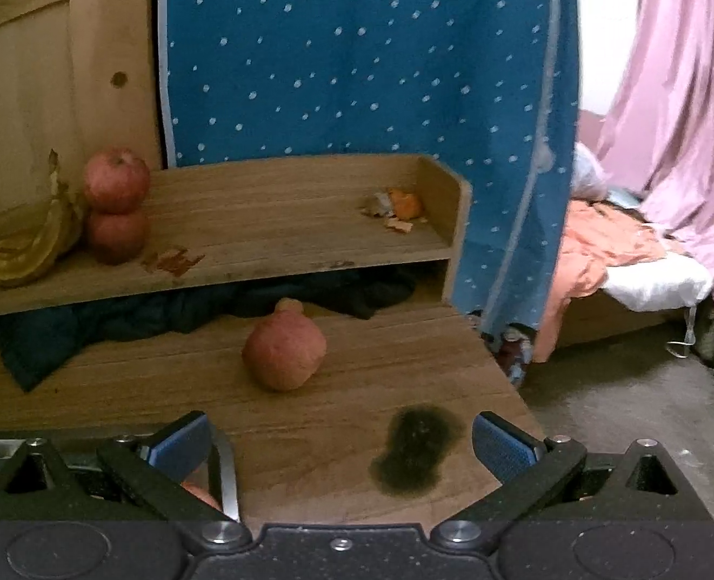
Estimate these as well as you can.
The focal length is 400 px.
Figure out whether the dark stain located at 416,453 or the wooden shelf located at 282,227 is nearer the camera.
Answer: The dark stain, by the look of it.
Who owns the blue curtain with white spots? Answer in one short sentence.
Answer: The photo can't tell me who owns the curtain.
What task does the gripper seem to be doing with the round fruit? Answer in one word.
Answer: Picking
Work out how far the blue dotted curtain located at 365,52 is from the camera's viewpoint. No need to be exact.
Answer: It's about 377 millimeters away.
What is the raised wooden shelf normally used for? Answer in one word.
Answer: Storage
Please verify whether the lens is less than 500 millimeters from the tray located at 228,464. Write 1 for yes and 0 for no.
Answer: 1
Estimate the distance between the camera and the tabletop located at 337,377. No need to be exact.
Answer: That's 348 millimeters.
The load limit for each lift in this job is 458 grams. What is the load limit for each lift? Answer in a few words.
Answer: 458 grams per lift
